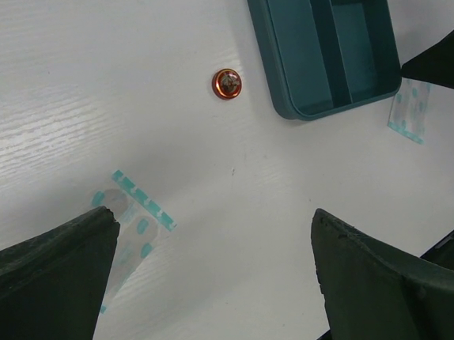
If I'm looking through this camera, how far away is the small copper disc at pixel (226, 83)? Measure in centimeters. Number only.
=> 29.2
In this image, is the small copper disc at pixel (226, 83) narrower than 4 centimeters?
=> Yes
